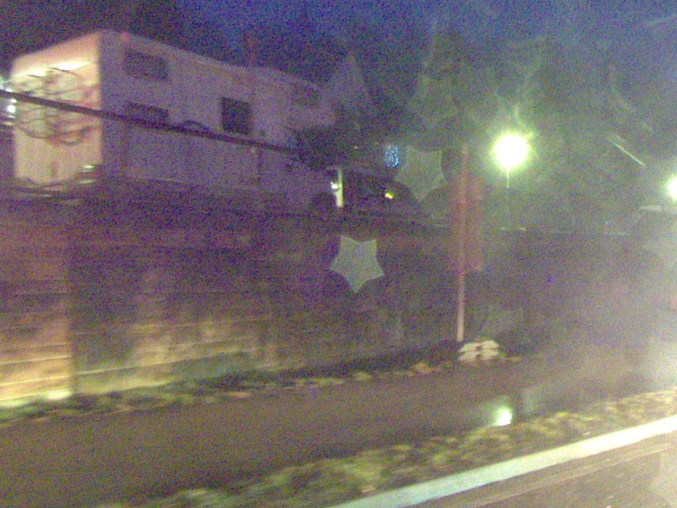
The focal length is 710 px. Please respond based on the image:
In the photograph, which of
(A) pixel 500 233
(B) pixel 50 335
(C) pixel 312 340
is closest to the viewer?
(B) pixel 50 335

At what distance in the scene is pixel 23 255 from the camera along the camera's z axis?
23.0ft

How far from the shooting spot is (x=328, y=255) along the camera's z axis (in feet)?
34.9

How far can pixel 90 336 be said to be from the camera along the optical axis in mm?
7425

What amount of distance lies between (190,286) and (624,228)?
20.1 meters

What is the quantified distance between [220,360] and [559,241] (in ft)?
41.2

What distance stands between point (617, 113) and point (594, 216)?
1215cm

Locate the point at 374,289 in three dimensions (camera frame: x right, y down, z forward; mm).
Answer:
(604, 566, 11567)

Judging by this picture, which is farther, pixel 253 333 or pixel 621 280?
pixel 621 280

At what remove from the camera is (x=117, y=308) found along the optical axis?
7814 millimetres

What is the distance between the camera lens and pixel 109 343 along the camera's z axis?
7623 millimetres

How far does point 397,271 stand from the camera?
12152 mm

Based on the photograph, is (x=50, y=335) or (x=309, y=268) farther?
(x=309, y=268)

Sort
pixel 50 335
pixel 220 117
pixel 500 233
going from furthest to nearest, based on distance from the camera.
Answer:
pixel 500 233 → pixel 220 117 → pixel 50 335

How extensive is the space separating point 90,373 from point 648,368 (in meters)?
6.47

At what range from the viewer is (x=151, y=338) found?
8.02m

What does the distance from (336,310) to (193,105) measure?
3949 mm

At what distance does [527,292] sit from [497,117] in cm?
5622

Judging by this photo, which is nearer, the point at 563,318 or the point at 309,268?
the point at 309,268

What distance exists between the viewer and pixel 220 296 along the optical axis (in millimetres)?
8853

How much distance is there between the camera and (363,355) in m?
11.1

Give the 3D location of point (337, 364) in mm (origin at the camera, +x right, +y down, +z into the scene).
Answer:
(10, 1544, 10341)

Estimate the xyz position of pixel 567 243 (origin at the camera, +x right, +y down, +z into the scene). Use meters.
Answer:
(6.43, -0.28, 19.25)
